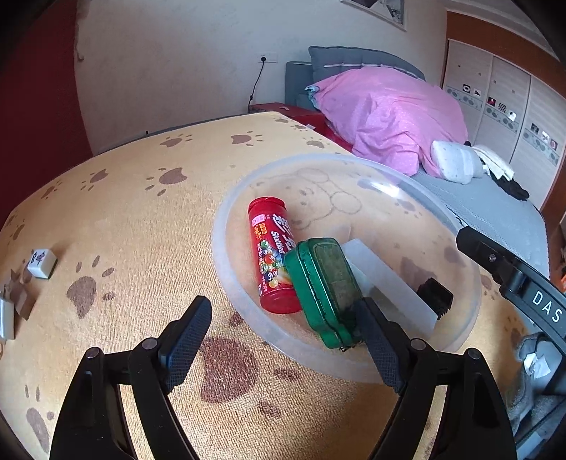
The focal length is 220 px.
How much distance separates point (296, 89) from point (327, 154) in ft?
5.18

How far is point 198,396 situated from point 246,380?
3.2 centimetres

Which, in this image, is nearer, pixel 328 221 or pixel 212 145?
pixel 328 221

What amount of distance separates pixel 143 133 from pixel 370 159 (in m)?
1.48

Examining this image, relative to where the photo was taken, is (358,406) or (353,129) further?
(353,129)

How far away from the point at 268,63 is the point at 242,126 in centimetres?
141.2

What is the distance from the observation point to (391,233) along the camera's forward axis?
0.653 feet

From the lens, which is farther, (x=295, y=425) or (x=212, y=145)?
(x=212, y=145)

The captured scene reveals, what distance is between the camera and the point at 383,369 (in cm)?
6.8

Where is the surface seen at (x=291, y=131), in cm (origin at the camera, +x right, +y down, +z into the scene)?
(1.7, -18.4, 38.2)

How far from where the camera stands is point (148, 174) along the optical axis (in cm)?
25.7

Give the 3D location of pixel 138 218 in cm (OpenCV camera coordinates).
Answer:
(-15.1, -1.4, 19.5)

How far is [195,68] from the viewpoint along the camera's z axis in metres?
1.11

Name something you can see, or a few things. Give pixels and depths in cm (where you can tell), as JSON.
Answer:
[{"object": "bowl", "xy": [225, 226], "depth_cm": 14.8}, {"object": "loose mahjong tile", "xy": [42, 263]}]

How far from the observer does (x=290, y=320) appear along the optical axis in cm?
13.4

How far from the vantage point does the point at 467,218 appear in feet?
2.51

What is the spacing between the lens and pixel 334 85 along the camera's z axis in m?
1.28

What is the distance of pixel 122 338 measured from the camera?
0.11 metres
